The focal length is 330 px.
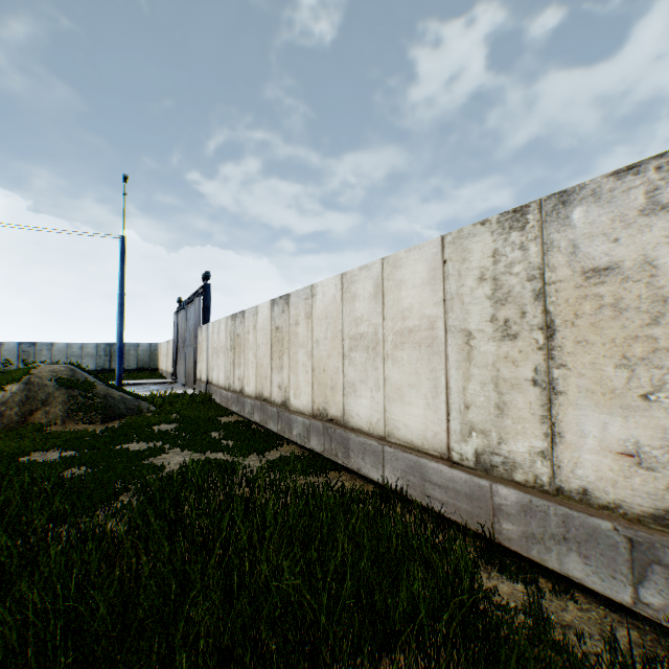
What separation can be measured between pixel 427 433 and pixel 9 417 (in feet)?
39.1

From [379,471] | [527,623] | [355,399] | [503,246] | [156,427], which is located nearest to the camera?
[527,623]

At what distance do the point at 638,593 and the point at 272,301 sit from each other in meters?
8.55

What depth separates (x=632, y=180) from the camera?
2793 mm

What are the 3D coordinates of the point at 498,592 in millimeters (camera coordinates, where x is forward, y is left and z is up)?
(3059, -1496, -2356)

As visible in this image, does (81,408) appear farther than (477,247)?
Yes

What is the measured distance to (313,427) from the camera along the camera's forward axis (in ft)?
23.7

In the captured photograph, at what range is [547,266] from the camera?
334 centimetres

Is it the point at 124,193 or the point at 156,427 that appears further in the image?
the point at 124,193

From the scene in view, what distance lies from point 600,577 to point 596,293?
2.46 metres

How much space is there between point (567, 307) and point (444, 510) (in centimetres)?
278

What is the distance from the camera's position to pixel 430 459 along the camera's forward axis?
449 centimetres

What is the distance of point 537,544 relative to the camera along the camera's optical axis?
130 inches

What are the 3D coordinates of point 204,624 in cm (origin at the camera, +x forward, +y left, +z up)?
(232, 90, -201)

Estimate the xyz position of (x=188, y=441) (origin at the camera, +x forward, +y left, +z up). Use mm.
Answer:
(8188, 3569, -2623)

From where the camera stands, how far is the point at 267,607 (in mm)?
2648

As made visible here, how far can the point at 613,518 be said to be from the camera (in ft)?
9.29

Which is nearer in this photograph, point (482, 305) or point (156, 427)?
point (482, 305)

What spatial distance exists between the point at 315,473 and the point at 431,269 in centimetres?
407

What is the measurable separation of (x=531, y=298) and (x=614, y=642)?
2832 mm

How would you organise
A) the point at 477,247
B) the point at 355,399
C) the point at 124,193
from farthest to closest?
the point at 124,193, the point at 355,399, the point at 477,247

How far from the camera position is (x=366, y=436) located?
570 centimetres

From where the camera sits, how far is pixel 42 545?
347 centimetres
